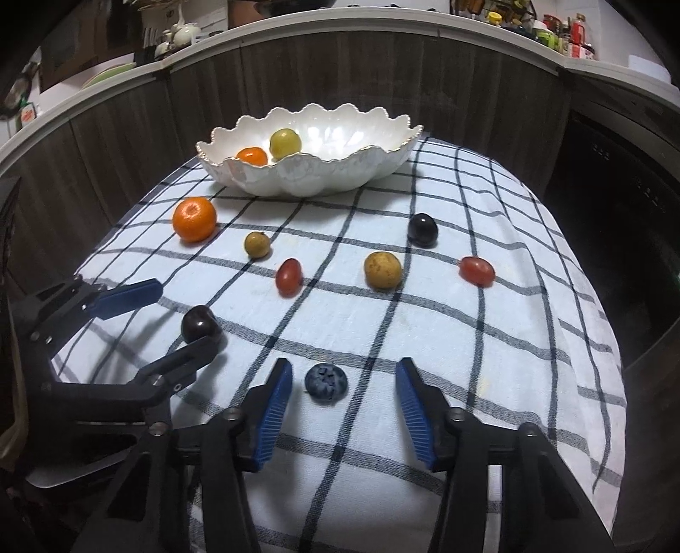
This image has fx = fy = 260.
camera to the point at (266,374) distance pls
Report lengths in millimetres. 140 millimetres.
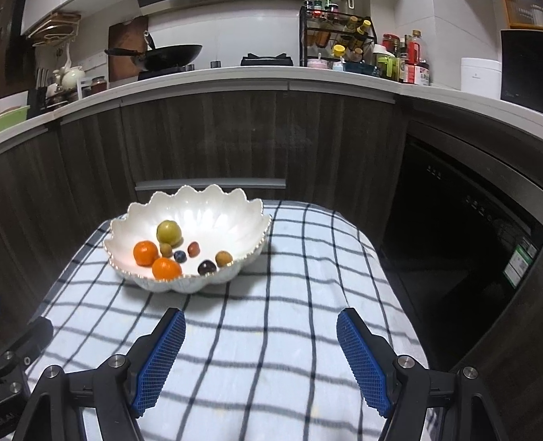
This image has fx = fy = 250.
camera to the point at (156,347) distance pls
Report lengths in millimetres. 76 millimetres.
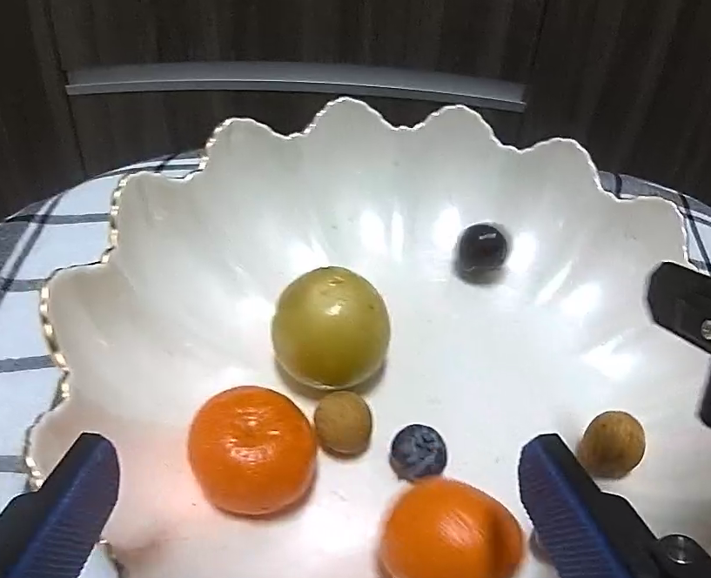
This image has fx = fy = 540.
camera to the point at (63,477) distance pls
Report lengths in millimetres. 86 millimetres.
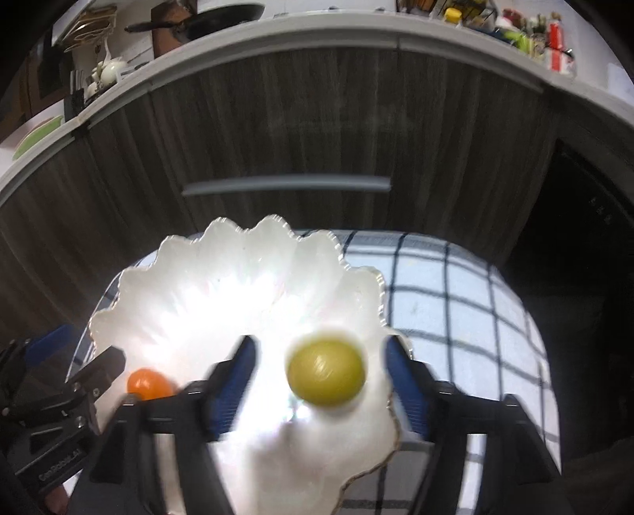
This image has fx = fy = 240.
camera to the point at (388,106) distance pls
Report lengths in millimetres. 396 millimetres.
